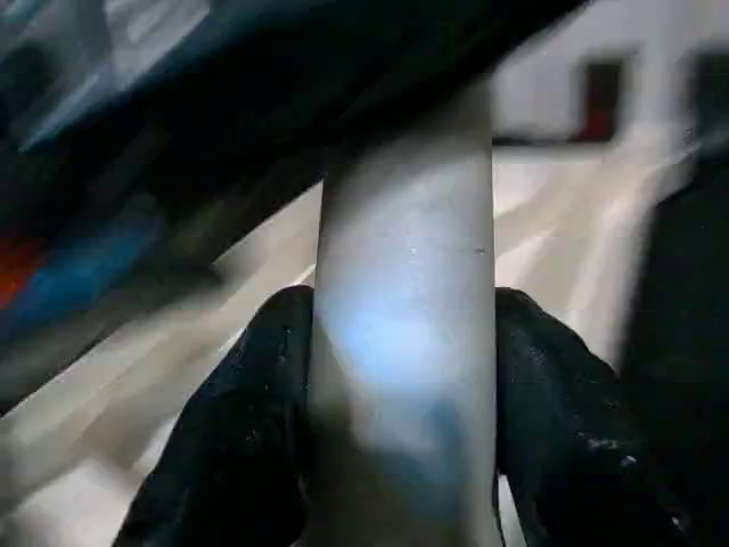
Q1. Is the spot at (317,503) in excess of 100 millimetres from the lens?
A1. no

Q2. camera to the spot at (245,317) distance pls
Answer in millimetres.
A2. 397

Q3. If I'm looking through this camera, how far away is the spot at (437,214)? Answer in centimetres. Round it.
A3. 9

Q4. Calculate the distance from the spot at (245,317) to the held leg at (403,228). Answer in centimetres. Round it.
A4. 33

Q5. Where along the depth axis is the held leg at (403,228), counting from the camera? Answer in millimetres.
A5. 89

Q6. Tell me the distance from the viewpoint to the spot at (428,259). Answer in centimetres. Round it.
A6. 9

